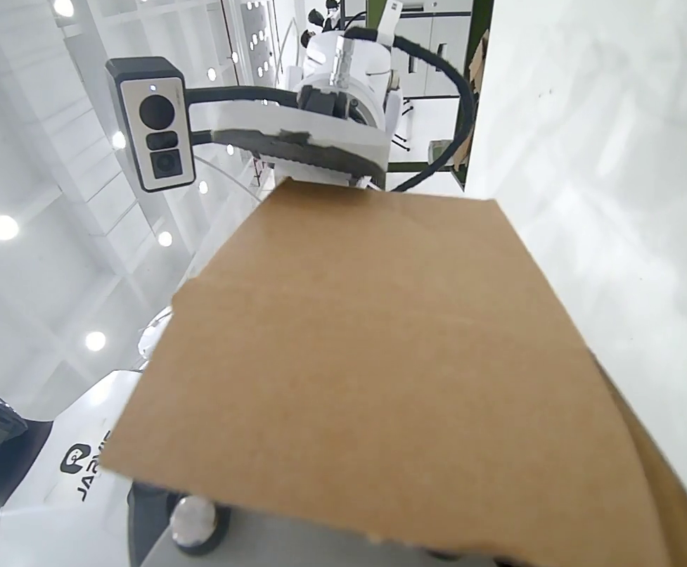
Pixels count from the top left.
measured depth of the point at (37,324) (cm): 339.6
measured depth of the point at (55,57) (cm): 344.7
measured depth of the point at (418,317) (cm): 7.1
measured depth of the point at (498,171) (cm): 45.9
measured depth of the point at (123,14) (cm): 386.7
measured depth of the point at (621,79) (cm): 23.4
